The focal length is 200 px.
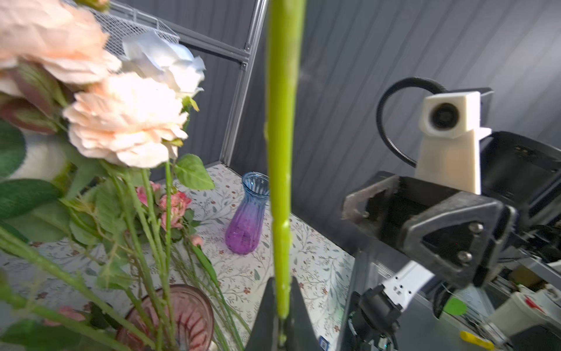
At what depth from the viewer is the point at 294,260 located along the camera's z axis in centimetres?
64.4

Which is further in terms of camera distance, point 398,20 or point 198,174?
point 398,20

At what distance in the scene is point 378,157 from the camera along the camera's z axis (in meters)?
0.680

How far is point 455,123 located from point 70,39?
0.857 feet

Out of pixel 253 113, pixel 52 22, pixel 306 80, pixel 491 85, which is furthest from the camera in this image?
pixel 253 113

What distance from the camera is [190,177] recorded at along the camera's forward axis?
220 millimetres

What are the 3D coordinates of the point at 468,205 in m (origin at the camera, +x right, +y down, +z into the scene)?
(0.132, 0.019, 0.138)

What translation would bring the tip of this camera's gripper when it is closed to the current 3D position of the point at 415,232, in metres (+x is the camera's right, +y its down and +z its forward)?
(0.088, -0.017, 0.033)

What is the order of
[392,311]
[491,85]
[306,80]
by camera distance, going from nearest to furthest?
[392,311] < [491,85] < [306,80]

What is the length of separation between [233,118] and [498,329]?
123.6 cm

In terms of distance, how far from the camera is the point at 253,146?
0.917 m

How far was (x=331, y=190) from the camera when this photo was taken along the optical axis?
795mm

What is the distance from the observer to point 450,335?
62.5 centimetres

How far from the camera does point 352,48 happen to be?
2.068 feet

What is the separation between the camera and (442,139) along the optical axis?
0.171 metres

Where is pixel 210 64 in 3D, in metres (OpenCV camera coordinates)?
(-0.244, -0.360, 0.680)

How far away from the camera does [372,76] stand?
2.047ft

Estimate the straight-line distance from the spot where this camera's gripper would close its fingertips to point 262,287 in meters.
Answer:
0.499

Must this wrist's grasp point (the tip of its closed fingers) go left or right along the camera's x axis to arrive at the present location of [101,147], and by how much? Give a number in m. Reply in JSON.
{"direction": "left", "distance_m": 0.121}

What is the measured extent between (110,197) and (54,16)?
13.1 centimetres

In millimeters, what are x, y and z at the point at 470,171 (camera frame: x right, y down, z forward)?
(159, -3, 164)

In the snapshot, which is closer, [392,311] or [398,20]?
[392,311]

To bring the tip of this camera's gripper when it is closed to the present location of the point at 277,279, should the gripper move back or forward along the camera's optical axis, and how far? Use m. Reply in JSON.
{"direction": "back", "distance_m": 0.024}

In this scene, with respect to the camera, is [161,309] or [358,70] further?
[358,70]

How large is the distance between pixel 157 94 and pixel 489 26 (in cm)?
75.2

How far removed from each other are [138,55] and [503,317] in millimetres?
1159

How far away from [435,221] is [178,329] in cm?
32.3
